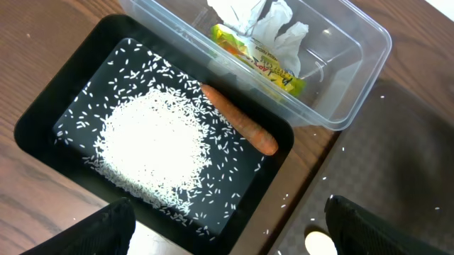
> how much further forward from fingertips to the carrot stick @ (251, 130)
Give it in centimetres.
around 19 centimetres
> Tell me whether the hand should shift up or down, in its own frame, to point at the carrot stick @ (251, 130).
down
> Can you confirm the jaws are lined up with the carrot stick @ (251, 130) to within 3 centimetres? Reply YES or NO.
NO
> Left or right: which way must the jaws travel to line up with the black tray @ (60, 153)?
left
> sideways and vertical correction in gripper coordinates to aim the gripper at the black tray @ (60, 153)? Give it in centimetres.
20 centimetres left; 8 centimetres down
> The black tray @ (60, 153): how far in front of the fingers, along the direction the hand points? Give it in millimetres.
around 165 millimetres
